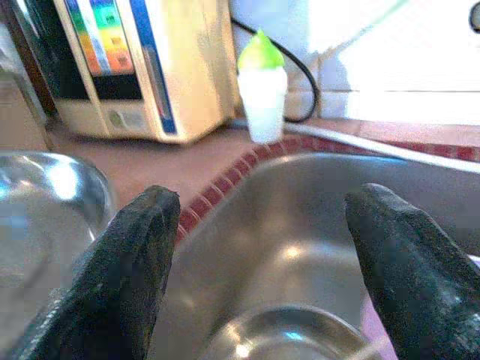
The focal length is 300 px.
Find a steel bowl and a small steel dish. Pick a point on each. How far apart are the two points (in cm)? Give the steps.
Steel bowl: at (57, 205), depth: about 22.1 cm
Small steel dish: at (292, 331), depth: about 27.8 cm
Difference across the image: about 22.0 cm
Depth difference = 27.8 - 22.1 = 5.7 cm
Straight-line distance = sqrt(difference across the image^2 + depth difference^2) = sqrt(22.0^2 + 5.7^2) = 22.7 cm
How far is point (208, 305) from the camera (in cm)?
26.7
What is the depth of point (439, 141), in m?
0.304
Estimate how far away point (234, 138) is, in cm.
37.2
